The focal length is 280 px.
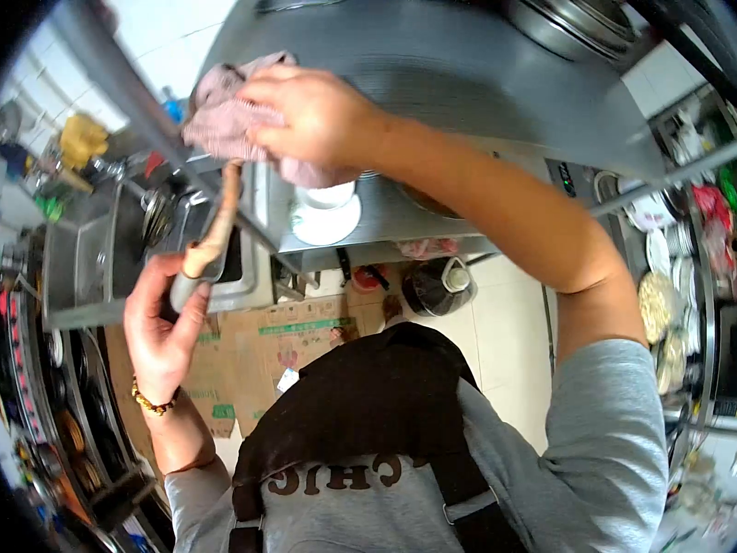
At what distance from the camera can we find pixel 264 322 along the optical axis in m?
1.35

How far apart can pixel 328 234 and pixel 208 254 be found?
44.5 centimetres

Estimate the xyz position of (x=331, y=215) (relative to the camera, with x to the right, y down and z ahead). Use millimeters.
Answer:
(-81, -131, 598)

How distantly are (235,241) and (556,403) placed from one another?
71.4 cm

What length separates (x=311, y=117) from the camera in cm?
16.5

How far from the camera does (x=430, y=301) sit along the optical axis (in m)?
1.11

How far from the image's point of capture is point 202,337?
4.281ft

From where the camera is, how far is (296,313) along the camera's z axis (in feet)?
4.44

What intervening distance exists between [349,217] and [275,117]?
0.42 meters

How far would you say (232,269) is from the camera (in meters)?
0.65

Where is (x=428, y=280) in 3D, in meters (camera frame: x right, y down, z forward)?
(0.233, 0.013, 1.088)

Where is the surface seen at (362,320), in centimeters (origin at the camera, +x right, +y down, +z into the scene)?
(-3.0, 21.7, 139.6)

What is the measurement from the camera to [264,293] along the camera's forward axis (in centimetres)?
63.6

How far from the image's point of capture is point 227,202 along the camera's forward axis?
0.15 m

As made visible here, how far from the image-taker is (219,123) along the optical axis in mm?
182
